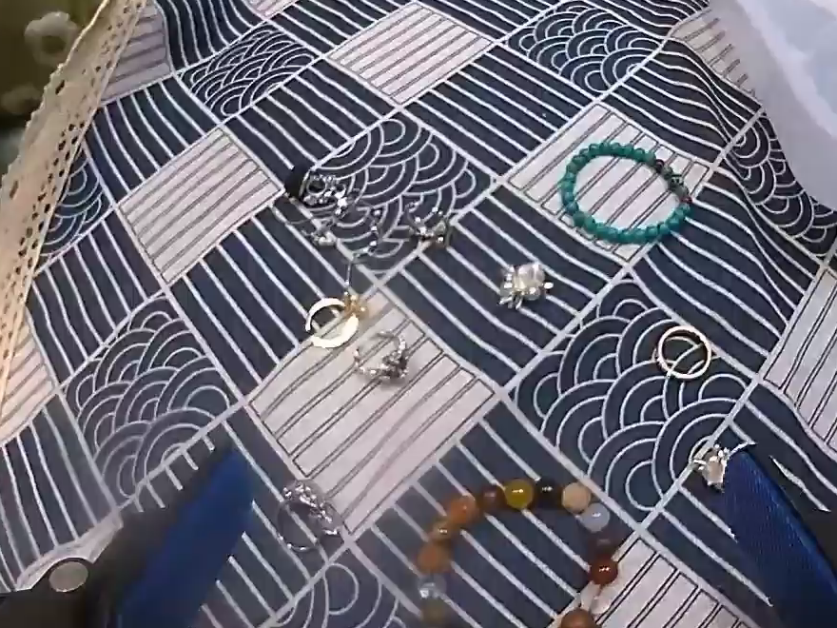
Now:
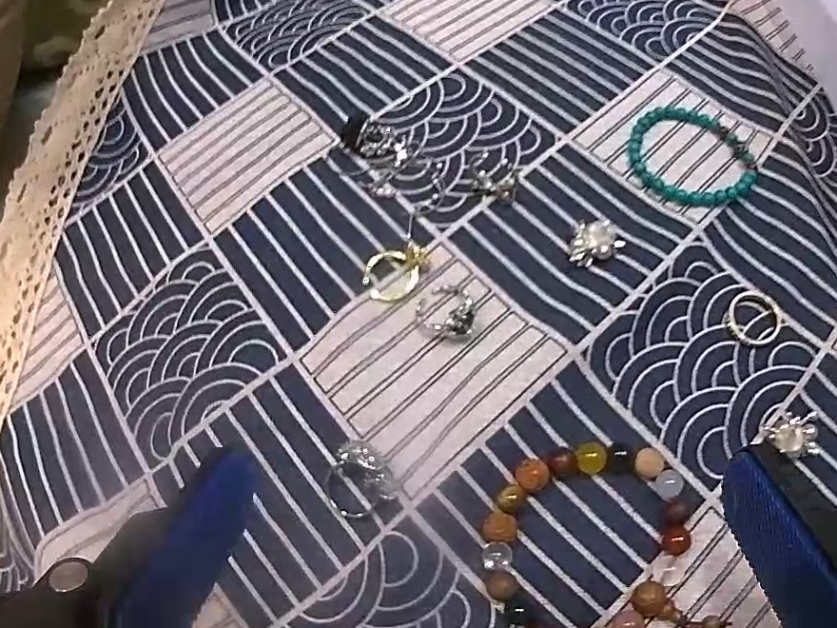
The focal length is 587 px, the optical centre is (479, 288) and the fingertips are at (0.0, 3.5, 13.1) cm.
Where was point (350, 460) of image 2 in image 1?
[294, 498]
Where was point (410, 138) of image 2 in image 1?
[350, 186]
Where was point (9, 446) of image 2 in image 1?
out of view
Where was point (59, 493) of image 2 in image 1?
[37, 529]
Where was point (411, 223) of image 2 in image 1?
[350, 270]
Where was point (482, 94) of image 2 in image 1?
[421, 138]
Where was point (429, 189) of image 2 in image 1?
[368, 237]
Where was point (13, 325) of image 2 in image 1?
out of view
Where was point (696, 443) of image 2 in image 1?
[624, 477]
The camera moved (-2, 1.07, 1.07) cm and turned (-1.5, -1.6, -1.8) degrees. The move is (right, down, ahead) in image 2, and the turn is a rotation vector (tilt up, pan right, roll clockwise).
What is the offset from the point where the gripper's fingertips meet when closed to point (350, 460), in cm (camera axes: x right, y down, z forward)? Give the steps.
Match in image 1: (294, 498)
Lens distortion: too large to triangulate
Estimated depth ≈ 19.1 cm
Right of the camera ≈ -4.4 cm
Down from the camera ≈ 5.9 cm
Offset = (right, down, depth) - fingertips = (-4.4, 5.9, 19.1) - (0.0, 3.5, 13.1) = (-4.4, 2.4, 6.0) cm
Between the fingers? no
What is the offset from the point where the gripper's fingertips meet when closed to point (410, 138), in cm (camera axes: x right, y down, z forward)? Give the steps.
Match in image 1: (350, 186)
Lens distortion: small
Without the rotation = (350, 186) rotated by (1.5, 1.6, 1.8) degrees = (370, 167)
Parallax in x = 370 - 410 = -40 px
Pixels from centre = 370 - 479 = -109 px
Depth = (focal length * move right - pixels from centre * move ahead) / parallax = (587 * (-2) - (-109) * 1.07) / (-40) = (-1174 - (-116.63)) / (-40) = -1057.37 / (-40) = 26.4 cm
Right of the camera ≈ -3.2 cm
Down from the camera ≈ -7.0 cm
Offset = (right, down, depth) - fingertips = (-3.2, -7.0, 26.4) - (0.0, 3.5, 13.1) = (-3.2, -10.5, 13.3) cm
Between the fingers? no
